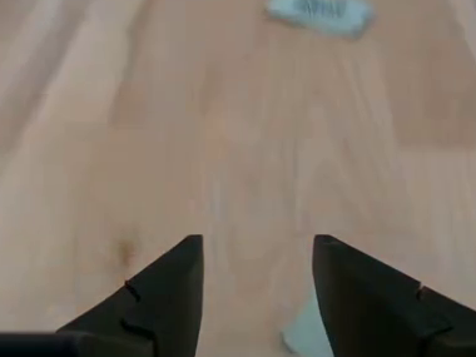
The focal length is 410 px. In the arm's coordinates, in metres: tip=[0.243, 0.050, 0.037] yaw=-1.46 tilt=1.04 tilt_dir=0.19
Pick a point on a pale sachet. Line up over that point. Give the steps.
Pale sachet: pixel (307, 328)
Where the gripper would land: (265, 311)
Gap right in the picture ≈ 0.014 m
Gap up in the picture ≈ -0.007 m
Picture right, in the arm's axes = (cos(yaw), sin(yaw)) = (cos(-1.46), sin(-1.46)) = (0.111, -0.994)
Picture up, in the arm's axes = (-sin(yaw), cos(yaw)) = (0.994, 0.111)
Move = gap right * picture right + gap up * picture up = 0.014 * (0.111, -0.994) + (-0.007) * (0.994, 0.111) = (-0.005, -0.015) m
Target = tip + move = (0.243, 0.050) + (-0.005, -0.015) = (0.238, 0.035) m
Length of the move = sqrt((-0.005)^2 + (-0.015)^2) = 0.016 m
Lined up already (within 0.02 m)? 0.016 < 0.02, so yes
